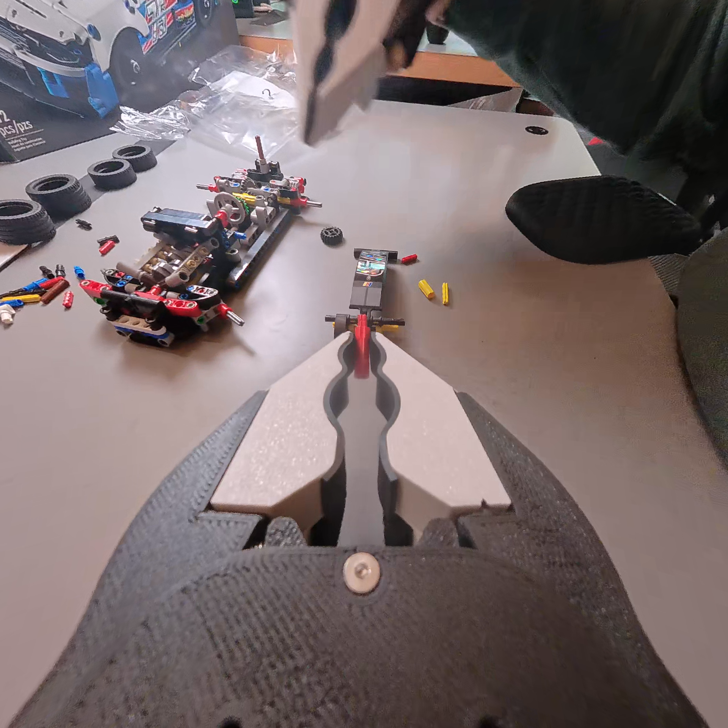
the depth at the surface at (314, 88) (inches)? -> 7.2
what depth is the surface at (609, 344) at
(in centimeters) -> 23.0
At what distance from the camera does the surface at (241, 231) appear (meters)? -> 0.288
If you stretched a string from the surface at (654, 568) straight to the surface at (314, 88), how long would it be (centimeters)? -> 31.7
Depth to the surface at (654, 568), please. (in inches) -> 5.8
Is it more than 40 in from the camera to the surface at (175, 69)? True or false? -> false
